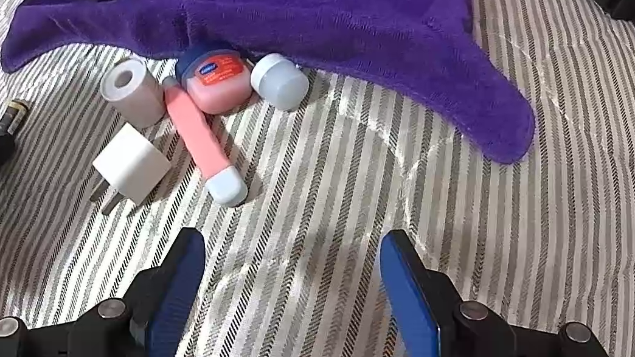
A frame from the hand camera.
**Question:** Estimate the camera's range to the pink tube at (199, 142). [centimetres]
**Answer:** 17.9

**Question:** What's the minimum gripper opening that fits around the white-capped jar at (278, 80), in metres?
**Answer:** 0.029

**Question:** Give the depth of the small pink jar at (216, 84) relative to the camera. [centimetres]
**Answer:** 18.3

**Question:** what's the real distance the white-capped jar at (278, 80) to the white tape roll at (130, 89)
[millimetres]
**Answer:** 77

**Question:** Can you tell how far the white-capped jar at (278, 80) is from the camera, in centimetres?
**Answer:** 17.8

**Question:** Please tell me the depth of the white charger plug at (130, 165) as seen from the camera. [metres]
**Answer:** 0.164

